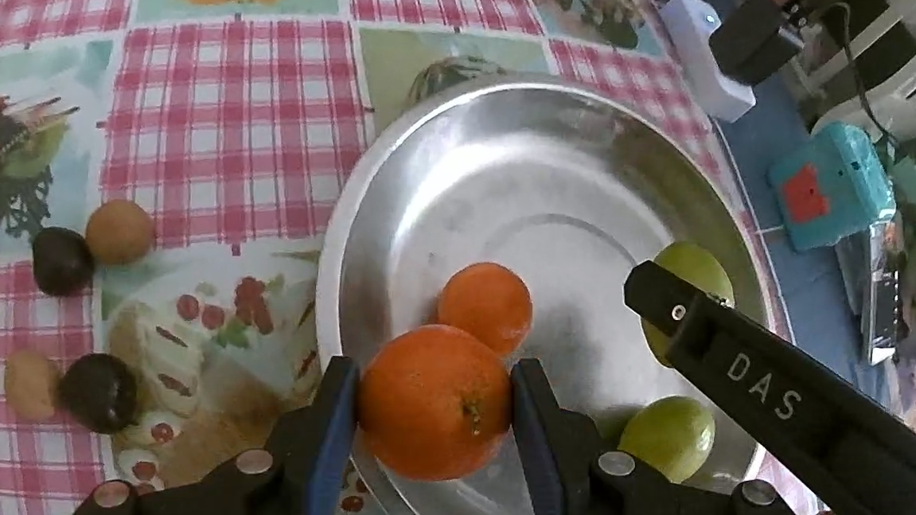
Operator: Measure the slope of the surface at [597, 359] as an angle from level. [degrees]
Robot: 2
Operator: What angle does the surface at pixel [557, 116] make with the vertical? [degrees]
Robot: 32
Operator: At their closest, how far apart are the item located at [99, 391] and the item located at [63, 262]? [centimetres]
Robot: 2.7
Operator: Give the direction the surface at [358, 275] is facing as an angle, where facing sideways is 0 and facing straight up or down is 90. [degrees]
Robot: 35
